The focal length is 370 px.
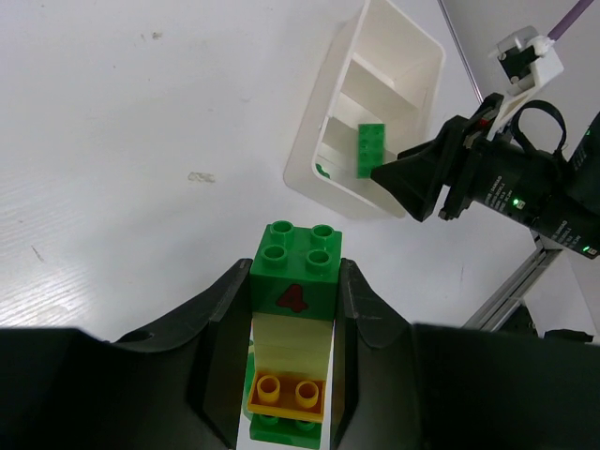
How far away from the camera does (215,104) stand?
1.430ft

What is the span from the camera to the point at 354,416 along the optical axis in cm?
6.9

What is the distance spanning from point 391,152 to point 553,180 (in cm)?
25.3

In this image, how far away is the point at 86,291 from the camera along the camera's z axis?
35.2 cm

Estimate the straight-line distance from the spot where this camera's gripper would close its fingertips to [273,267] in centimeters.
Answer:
1.9

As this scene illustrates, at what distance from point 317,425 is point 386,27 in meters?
0.504

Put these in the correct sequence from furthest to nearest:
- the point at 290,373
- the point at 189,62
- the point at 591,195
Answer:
the point at 189,62, the point at 591,195, the point at 290,373

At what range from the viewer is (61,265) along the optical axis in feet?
1.130

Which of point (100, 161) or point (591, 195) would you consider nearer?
point (591, 195)

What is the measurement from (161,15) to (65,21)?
99mm

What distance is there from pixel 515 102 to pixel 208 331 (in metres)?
0.291

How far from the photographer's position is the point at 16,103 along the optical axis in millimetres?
341

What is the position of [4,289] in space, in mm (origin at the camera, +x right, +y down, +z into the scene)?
(-262, 54, 322)

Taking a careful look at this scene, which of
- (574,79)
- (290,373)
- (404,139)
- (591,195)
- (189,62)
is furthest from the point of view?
(574,79)

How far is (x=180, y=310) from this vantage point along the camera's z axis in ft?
0.306

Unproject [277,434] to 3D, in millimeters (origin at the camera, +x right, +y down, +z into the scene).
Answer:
(-10, 89, 158)

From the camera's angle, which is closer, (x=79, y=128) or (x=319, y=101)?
(x=79, y=128)

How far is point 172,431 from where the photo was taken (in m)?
0.069

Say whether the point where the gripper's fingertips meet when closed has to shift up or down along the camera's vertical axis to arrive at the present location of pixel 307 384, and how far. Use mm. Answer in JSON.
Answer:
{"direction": "down", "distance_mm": 49}

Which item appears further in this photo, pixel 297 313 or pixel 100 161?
pixel 100 161

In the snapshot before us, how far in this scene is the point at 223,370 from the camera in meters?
0.100

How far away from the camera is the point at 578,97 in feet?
2.048

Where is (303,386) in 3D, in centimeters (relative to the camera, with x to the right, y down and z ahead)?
(0.1, 6.7, 15.5)

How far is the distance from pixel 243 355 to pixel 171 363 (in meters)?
0.068

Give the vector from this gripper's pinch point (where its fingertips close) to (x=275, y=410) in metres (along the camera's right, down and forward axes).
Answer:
(-0.004, 0.058, 0.000)

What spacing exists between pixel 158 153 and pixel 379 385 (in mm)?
398

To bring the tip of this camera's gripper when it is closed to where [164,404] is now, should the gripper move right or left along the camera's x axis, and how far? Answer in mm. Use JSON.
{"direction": "left", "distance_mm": 17}
